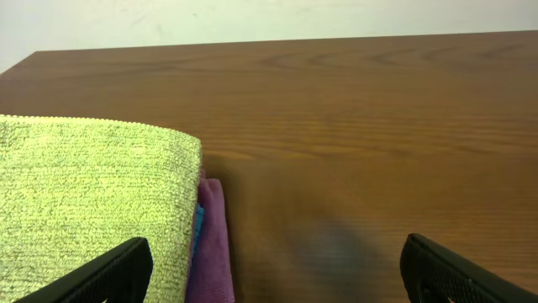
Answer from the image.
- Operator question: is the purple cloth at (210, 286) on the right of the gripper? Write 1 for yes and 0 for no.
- 0
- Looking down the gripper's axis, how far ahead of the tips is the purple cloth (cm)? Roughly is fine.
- The purple cloth: 7 cm.
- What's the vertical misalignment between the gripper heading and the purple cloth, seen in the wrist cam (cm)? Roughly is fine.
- Jog 10 cm down.
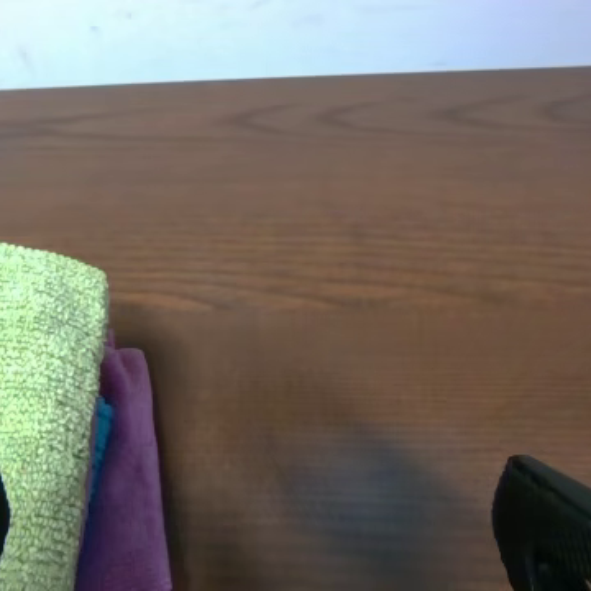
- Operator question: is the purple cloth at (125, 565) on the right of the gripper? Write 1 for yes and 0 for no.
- 0
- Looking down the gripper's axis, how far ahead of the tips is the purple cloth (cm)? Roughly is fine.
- The purple cloth: 6 cm.
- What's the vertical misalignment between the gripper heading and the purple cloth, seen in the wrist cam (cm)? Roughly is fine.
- Jog 11 cm down.
